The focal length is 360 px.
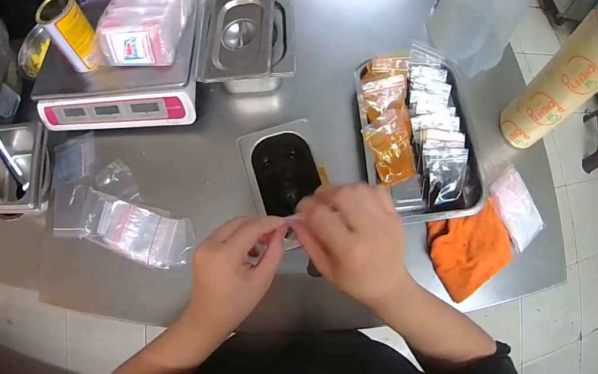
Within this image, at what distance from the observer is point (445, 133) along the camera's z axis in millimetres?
565

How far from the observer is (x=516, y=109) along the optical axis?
55.8cm

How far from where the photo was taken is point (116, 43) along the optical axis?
487 millimetres

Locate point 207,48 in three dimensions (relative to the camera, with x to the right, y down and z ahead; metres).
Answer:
(-0.152, -0.227, 0.546)

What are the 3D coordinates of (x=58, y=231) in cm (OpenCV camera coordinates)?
(-42.8, 10.0, 54.1)

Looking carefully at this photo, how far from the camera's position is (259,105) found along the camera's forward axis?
2.156 ft

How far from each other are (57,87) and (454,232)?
742mm

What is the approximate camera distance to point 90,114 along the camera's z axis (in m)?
0.558

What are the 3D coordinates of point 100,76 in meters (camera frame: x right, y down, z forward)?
(-0.348, -0.183, 0.535)

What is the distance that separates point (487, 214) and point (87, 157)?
2.385 ft

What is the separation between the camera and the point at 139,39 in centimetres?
48.0

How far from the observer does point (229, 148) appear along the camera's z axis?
0.619 m

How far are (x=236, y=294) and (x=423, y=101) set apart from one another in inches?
18.41

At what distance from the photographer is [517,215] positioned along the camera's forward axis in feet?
1.803

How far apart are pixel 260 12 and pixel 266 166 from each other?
255mm

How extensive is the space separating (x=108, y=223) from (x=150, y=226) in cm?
8.1

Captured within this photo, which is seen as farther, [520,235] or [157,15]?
[520,235]

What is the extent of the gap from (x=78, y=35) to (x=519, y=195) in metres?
0.803

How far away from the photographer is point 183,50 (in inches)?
21.36
